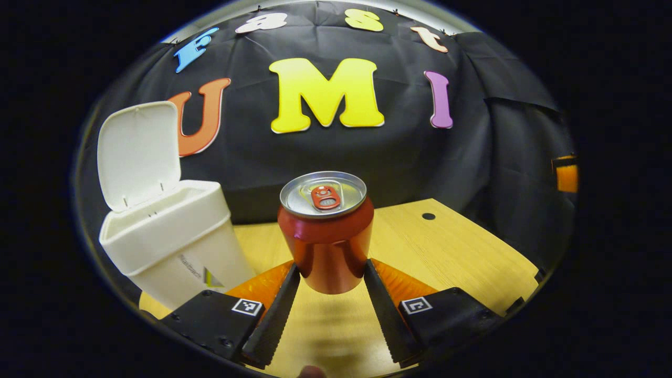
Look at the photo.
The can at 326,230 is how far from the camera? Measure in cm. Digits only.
8.3
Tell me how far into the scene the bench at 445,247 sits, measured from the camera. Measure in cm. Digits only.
37.1
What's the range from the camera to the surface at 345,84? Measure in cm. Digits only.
41.3
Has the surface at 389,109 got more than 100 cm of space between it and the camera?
no
